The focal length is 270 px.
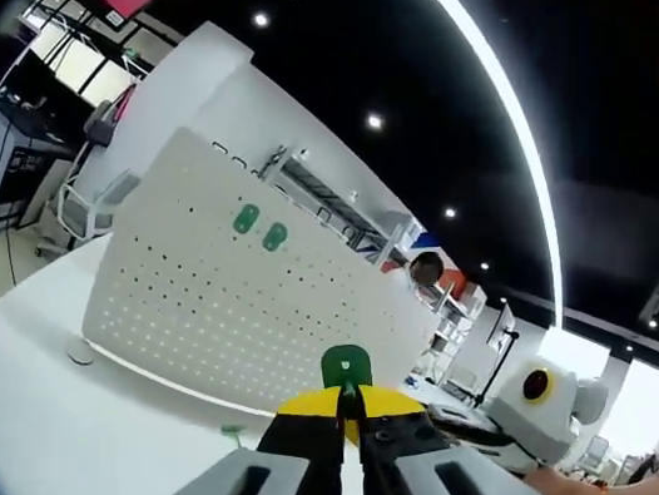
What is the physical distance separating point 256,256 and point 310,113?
2.96m

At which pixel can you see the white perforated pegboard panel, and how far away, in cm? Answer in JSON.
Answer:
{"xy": [226, 295], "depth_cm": 37.9}

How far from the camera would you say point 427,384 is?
1.76 m

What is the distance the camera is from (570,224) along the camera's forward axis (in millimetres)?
2208

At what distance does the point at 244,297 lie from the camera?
0.39 meters

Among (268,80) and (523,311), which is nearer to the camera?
(268,80)

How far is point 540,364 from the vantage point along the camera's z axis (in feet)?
0.43

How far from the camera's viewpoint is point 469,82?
1.75 m

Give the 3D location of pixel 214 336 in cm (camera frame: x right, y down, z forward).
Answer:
(-18.6, 13.9, 38.0)

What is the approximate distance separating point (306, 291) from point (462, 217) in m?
3.75

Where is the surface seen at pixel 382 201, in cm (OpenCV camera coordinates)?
(74.0, -65.5, 362.9)

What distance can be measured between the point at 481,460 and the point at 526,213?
3.61 meters

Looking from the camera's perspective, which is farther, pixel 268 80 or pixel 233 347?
pixel 268 80

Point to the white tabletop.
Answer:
(50, 420)

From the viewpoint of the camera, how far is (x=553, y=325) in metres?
4.12

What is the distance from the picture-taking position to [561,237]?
246.2 centimetres

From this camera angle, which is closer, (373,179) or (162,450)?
(162,450)

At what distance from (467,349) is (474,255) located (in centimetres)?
197.9

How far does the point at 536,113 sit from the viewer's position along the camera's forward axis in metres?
1.54
